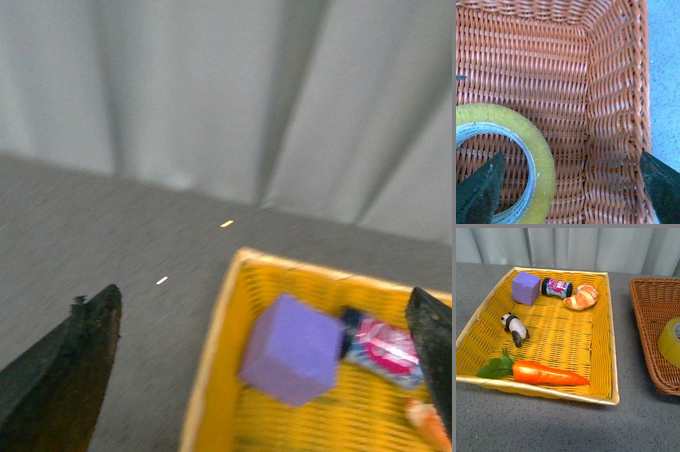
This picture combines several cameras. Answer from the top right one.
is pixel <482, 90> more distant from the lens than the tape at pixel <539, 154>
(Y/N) Y.
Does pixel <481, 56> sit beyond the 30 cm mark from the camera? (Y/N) N.
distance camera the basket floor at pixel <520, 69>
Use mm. Approx. 196 mm.
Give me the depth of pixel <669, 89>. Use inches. Approx. 10.1 in.
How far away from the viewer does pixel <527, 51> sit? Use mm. Approx. 202 mm.
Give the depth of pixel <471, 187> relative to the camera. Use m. Approx. 0.070 m.
